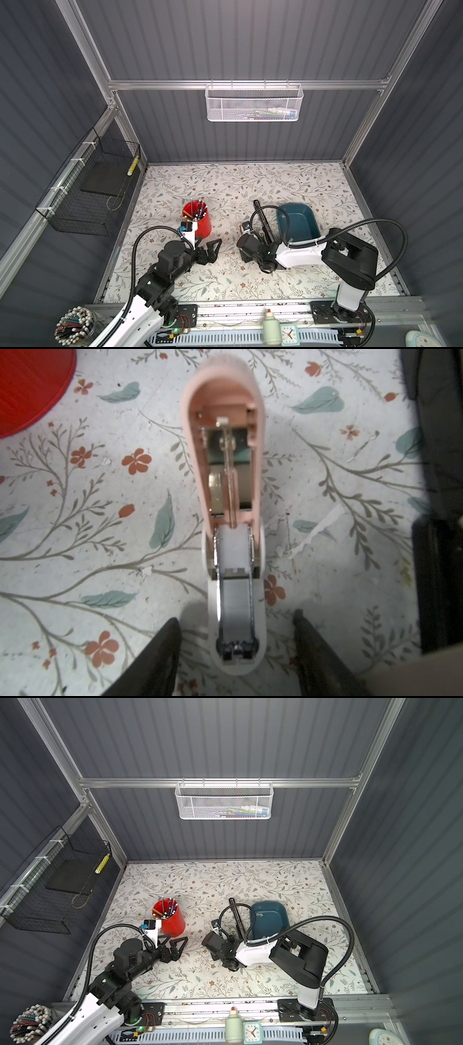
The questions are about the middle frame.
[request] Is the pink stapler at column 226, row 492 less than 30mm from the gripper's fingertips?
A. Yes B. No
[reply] B
